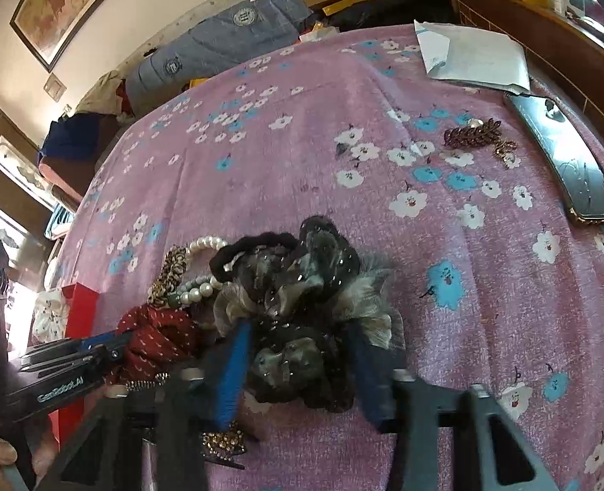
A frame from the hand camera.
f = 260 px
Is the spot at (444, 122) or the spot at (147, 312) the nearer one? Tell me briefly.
The spot at (147, 312) is in front.

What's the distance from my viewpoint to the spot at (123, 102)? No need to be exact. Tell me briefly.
It's 143 centimeters away.

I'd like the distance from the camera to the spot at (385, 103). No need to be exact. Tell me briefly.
23 centimeters.

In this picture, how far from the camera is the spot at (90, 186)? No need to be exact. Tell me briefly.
Depth: 46 centimeters.

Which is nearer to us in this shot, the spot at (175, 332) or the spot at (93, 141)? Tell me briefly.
The spot at (175, 332) sits closer.

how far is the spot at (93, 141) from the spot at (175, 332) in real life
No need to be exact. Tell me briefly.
Roughly 193 centimeters.

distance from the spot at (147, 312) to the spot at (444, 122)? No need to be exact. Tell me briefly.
approx 29 centimeters

